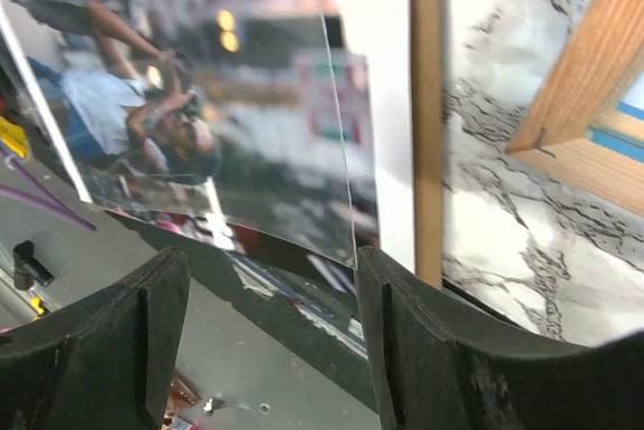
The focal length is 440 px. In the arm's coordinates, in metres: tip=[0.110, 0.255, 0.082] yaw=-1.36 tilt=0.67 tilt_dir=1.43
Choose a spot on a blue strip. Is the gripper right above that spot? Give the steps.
Blue strip: pixel (615, 144)
Where the gripper would land: (358, 174)
Error right in the image ≈ 0.079 m
Error up in the image ≈ 0.046 m
Image right, in the arm's axes = (cos(yaw), sin(yaw)) = (cos(-1.36), sin(-1.36)) = (0.209, -0.978)
Image up, in the arm's axes = (-sin(yaw), cos(yaw)) = (0.978, 0.209)
Move = error right × image right + error up × image up = 0.079 × (0.209, -0.978) + 0.046 × (0.978, 0.209) = (0.061, -0.068) m
Target = tip + move = (0.110, 0.255) + (0.061, -0.068) = (0.171, 0.187) m
Distance to move = √(0.061² + (-0.068)²) = 0.091 m
Lined up (within 0.02 m)? 0.091 ≥ 0.02, so no
